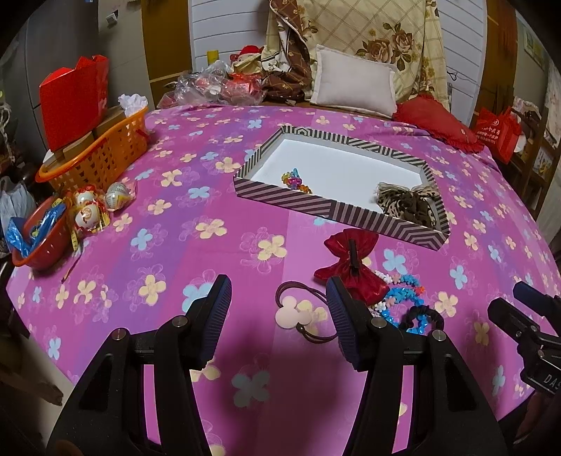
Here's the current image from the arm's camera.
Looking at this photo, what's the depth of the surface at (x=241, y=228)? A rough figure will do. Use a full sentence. From the lens, the surface at (x=241, y=228) is about 29 cm away.
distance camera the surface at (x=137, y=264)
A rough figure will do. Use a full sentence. The picture puts the surface at (x=137, y=264) at a depth of 24 cm.
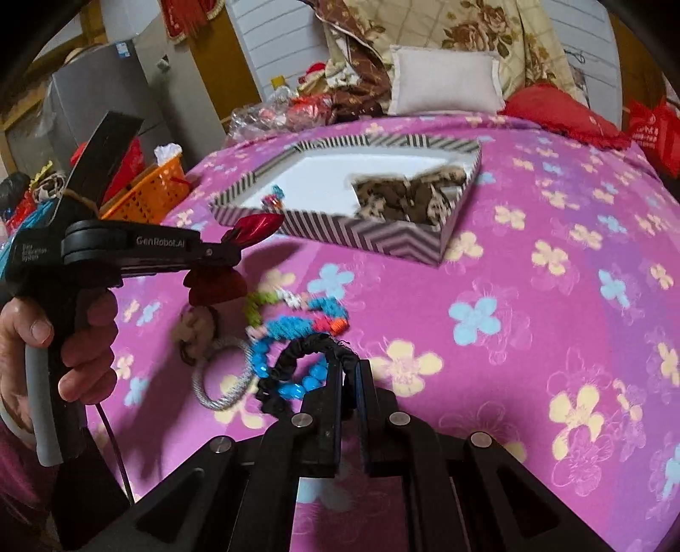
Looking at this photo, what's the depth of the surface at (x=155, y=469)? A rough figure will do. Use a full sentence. From the lens, the surface at (x=155, y=469) is about 13 cm away.
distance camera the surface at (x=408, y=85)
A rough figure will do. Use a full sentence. The picture puts the surface at (x=408, y=85) at a depth of 66 cm.
